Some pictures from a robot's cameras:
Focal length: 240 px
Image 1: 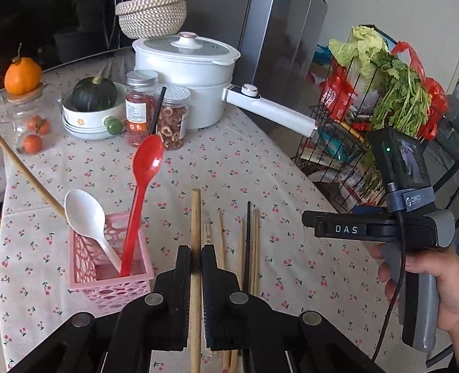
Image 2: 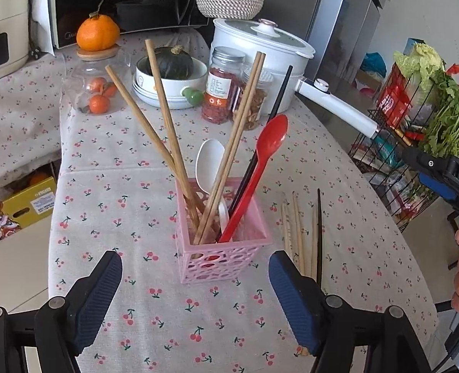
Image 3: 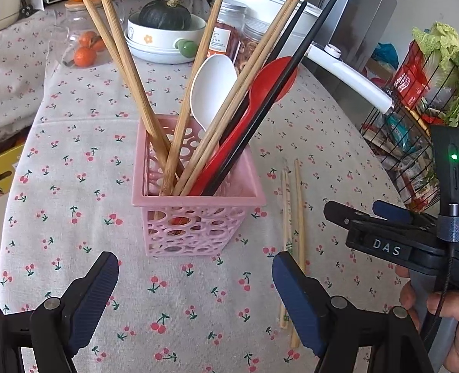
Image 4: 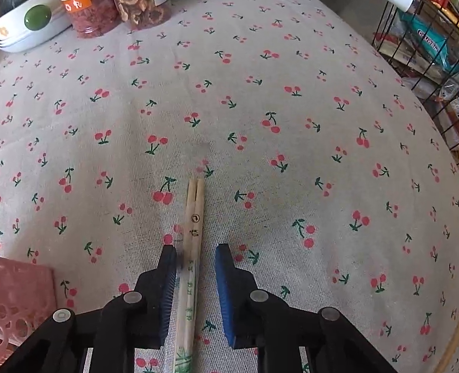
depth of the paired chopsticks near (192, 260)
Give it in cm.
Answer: 12.3cm
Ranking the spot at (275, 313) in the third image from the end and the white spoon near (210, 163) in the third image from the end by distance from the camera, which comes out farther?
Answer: the spot at (275, 313) in the third image from the end
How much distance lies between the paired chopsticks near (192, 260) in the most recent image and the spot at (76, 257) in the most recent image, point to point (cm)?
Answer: 7.4cm
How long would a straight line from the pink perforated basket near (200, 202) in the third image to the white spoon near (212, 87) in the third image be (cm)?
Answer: 7.9cm
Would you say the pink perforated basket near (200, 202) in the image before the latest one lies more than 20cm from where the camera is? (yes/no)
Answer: no
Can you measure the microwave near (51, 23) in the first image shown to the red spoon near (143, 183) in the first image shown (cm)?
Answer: 51.0cm
